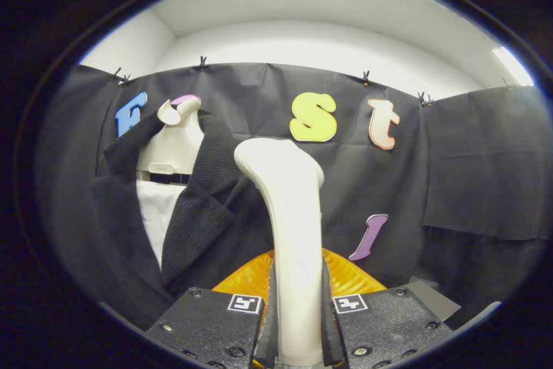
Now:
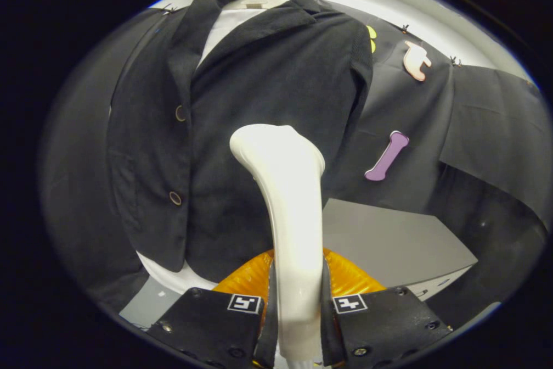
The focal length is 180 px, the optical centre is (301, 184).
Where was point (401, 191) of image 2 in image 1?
[389, 259]
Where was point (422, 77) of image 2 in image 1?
[391, 143]
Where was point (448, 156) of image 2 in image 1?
[431, 216]
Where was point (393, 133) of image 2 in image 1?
[370, 218]
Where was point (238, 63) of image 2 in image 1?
[187, 279]
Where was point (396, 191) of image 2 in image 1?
[385, 260]
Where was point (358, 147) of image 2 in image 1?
[336, 240]
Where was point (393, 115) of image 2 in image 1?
[367, 199]
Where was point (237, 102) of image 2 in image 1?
hidden
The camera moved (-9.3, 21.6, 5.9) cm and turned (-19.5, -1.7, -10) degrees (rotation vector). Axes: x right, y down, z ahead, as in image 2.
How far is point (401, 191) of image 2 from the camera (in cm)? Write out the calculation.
Same point in image 1: (389, 259)
Lens distortion: too large to triangulate
Depth by eye ≈ 85.4 cm
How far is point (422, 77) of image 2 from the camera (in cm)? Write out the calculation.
Same point in image 1: (391, 143)
Lens distortion: too large to triangulate
Depth by eye ≈ 54.6 cm
